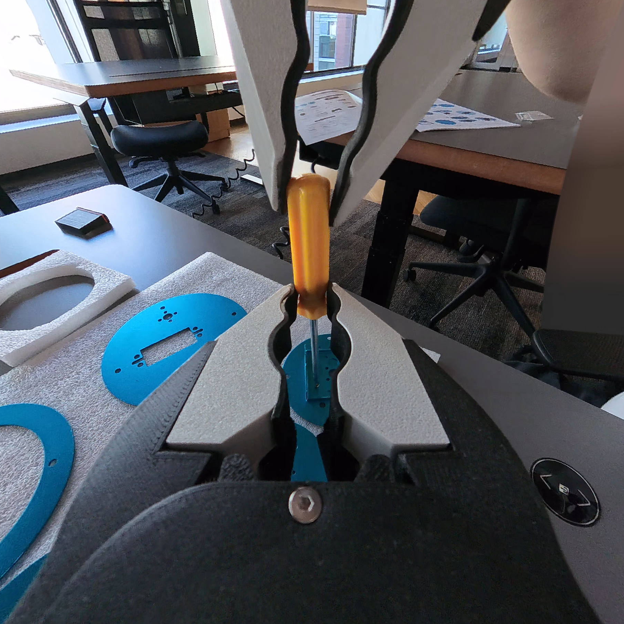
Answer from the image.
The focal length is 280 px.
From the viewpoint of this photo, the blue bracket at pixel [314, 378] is 206 millimetres away.
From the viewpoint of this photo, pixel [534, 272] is 1454 millimetres away.
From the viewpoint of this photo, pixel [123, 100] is 1064 millimetres away.
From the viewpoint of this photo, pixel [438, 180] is 474 millimetres away.
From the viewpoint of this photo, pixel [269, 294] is 284 millimetres away.
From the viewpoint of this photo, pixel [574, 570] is 140 millimetres away.
